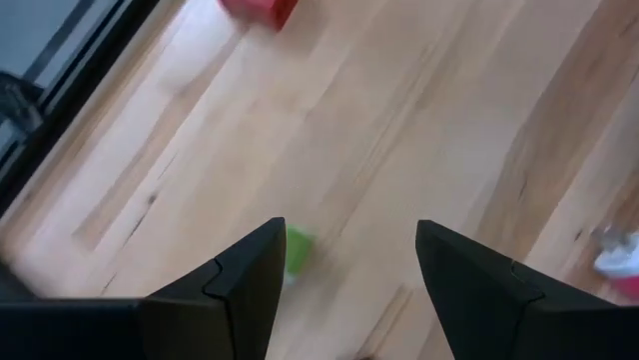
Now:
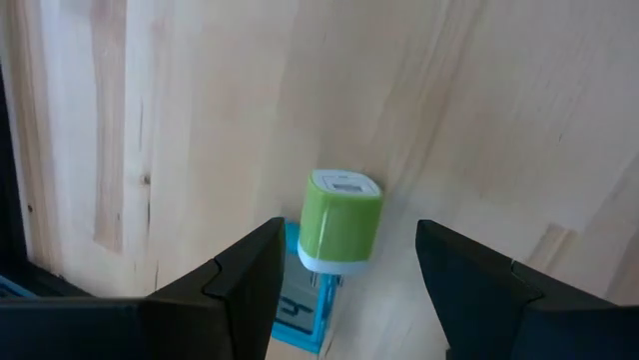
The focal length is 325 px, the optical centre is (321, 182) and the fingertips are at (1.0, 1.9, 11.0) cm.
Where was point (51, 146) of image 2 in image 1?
[86, 158]
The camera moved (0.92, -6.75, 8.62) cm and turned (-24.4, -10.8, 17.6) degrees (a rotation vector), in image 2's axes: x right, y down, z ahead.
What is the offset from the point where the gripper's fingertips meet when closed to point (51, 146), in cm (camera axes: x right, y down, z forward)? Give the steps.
Same point in image 1: (86, 158)
Lens distortion: small
Without the rotation = (86, 158) rotated by (24.4, 10.8, -17.6) degrees = (138, 84)
Shift in x = 138 - 51 = 87 px
Pixels from centre = 138 - 321 = -183 px
Depth = (focal length * move right - pixels from centre * move ahead) / shift = (325 * 0.92 - (-183) * 8.62) / 87 = (299 - (-1577.46)) / 87 = 1876.46 / 87 = 21.6 cm
Right of the camera ~ -18.2 cm
Down from the camera ~ -2.4 cm
Offset = (right, down, depth) - fingertips = (-18.2, -2.4, 21.6) - (1.0, 1.9, 11.0) = (-19.2, -4.3, 10.6) cm
Would closing now pinch that exact spot? no
